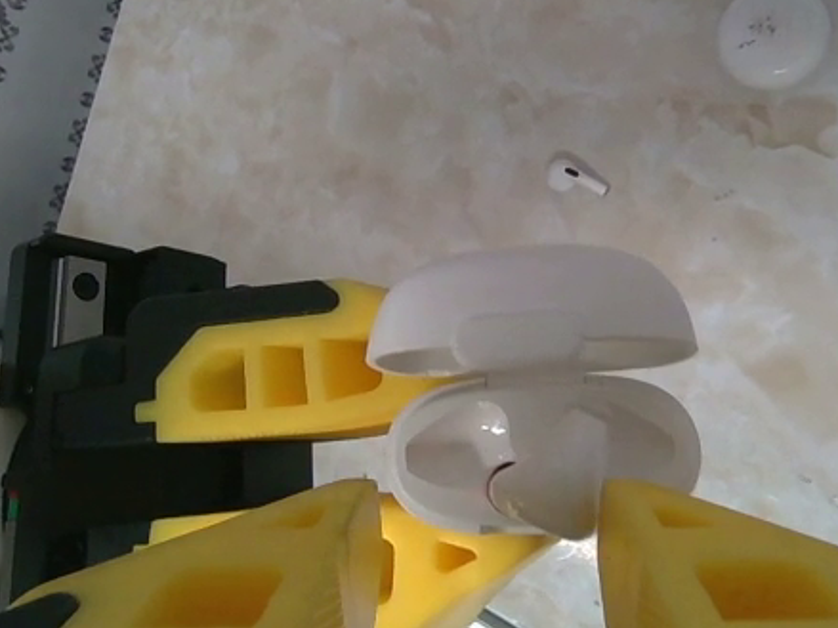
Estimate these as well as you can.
If a tool sits on the right side of the round white disc in the camera's view and pushes it sideways, will the round white disc move away from the gripper?
A. yes B. no
B
Suppose the round white disc gets flicked horizontally so it leaves the picture as soon as possible. Does it go left or right?
A. left B. right
B
